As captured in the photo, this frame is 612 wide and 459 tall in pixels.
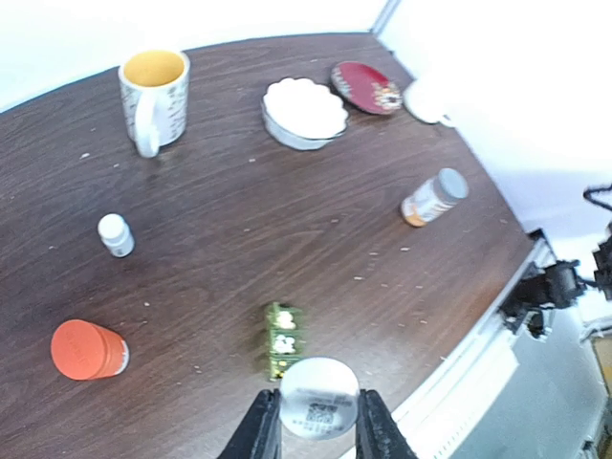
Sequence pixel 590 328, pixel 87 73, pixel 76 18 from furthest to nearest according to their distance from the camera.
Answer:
1. pixel 590 328
2. pixel 87 73
3. pixel 76 18

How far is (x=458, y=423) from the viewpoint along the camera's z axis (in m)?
0.411

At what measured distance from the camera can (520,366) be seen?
1.635ft

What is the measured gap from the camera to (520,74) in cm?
56.3

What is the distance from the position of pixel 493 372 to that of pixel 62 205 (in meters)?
0.718

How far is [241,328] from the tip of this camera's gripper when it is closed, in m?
0.296

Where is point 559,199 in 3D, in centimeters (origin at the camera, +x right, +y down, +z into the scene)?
(58.1, -9.3, 60.8)

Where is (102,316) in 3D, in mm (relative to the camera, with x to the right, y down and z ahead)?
(-247, 90, 314)

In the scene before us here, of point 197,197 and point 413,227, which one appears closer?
point 197,197

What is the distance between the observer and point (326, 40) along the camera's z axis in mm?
664

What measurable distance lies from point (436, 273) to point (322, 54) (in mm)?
513

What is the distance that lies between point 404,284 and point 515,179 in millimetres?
475

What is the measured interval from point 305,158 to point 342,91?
0.186 meters

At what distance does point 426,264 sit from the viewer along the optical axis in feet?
1.656

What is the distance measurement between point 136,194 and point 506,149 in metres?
0.785

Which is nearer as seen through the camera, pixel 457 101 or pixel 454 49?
pixel 454 49

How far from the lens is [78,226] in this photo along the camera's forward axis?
1.107ft

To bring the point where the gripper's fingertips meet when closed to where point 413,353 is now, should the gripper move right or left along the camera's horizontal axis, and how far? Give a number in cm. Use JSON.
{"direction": "right", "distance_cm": 14.3}

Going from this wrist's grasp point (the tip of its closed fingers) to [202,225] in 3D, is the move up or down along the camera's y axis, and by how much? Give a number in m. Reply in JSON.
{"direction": "up", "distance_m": 0.070}

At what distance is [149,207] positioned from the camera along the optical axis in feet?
1.255

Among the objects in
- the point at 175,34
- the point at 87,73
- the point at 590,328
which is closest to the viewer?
the point at 87,73

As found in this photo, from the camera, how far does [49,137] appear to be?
356 millimetres

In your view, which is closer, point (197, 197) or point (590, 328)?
point (197, 197)

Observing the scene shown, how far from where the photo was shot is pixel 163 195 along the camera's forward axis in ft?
1.295

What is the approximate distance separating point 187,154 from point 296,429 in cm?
42.6

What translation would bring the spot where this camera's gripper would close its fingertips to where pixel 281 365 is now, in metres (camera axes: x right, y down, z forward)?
(-0.041, 0.099, 0.270)

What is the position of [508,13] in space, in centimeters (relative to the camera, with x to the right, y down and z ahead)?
(43.4, -50.4, 51.1)
